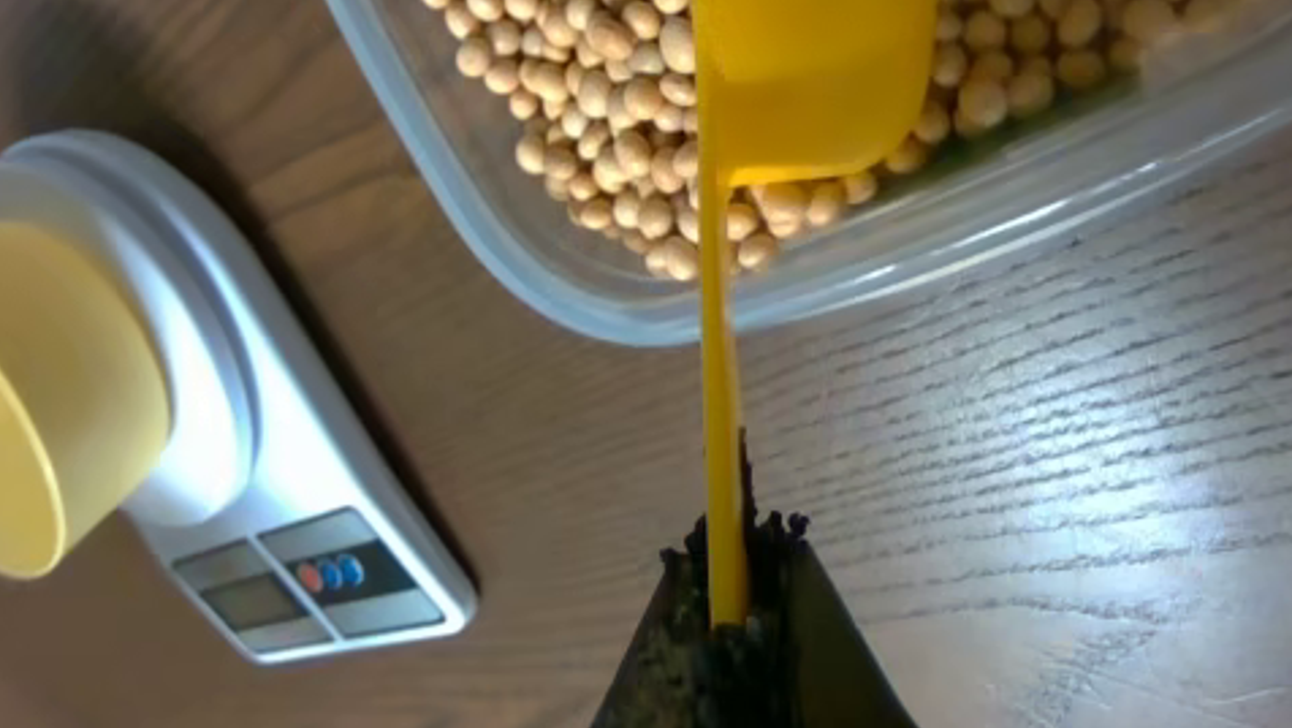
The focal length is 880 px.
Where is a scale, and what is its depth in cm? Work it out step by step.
Pixel: (294, 539)
Edge pixels: (28, 138), (363, 647)
Apparent size = sqrt((363 - 28)**2 + (647 - 138)**2) = 609 px
Physical size ~ 21.6 cm
Depth = focal length * physical size / apparent size = 880 * 21.6 / 609 = 31.2 cm
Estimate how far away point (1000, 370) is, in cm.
20.6
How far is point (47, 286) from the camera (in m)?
0.26
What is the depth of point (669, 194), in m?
0.16
